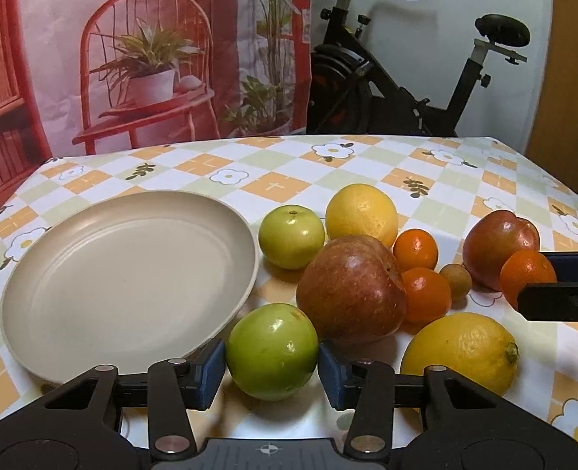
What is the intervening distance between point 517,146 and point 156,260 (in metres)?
1.533

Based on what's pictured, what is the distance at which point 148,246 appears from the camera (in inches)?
9.95

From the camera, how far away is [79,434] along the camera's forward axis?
5.0cm

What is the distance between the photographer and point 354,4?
1.321m

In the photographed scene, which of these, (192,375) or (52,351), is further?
(52,351)

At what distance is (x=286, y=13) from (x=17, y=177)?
101.5 cm

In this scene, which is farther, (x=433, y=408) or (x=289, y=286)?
(x=289, y=286)

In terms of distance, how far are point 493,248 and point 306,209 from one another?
0.144 metres

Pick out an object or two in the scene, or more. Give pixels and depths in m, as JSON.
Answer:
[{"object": "green fruit", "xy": [272, 352], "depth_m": 0.133}, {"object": "apple", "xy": [352, 287], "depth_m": 0.161}]

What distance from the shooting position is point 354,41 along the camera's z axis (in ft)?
3.856

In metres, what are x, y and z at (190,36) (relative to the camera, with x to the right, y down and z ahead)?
(-0.262, -0.565, 0.783)

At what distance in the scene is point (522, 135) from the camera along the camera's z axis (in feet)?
3.781

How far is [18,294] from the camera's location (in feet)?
0.601

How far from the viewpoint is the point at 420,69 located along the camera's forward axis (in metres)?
1.306

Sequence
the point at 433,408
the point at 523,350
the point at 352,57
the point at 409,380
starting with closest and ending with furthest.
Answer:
the point at 433,408
the point at 409,380
the point at 523,350
the point at 352,57

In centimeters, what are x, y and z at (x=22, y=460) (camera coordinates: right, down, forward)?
(-5.1, 4.2, 3.6)

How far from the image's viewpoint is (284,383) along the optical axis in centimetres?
13.4

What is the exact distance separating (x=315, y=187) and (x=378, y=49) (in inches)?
55.13
